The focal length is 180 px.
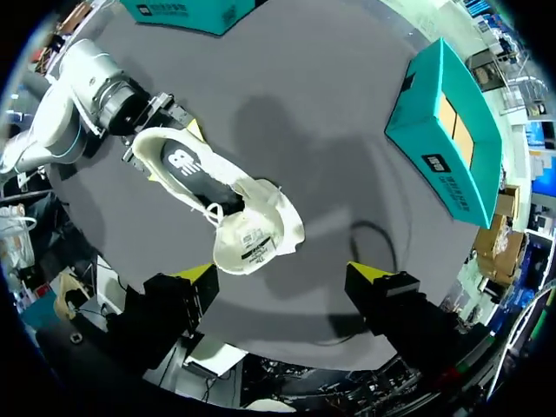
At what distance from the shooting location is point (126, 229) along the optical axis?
293 mm

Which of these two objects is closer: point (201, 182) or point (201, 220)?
point (201, 182)

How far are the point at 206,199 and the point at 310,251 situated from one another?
208mm

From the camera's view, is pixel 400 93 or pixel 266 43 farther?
pixel 400 93

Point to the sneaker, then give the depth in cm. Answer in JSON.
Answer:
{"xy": [227, 204], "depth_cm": 27.9}

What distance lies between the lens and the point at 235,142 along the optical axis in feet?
0.978

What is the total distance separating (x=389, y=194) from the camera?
0.335 metres

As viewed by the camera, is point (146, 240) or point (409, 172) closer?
point (146, 240)

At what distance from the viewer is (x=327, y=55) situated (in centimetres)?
28.8

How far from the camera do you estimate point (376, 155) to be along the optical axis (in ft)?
1.057

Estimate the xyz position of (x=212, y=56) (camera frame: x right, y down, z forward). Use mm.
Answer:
(-140, -290, 268)

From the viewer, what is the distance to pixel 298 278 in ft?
1.114

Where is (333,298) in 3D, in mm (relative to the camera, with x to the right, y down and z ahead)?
(113, 218, 355)

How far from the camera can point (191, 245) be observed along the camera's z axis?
31.2 cm

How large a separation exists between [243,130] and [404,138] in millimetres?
300

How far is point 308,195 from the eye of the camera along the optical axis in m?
0.321

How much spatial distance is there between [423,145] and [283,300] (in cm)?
41.0

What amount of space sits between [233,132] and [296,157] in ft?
0.389
